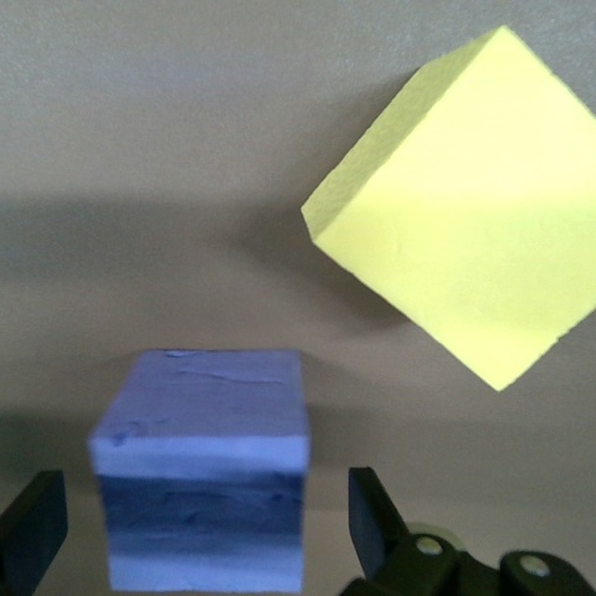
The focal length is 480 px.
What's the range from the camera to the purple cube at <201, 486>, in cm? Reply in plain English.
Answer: It's about 13.1 centimeters away.
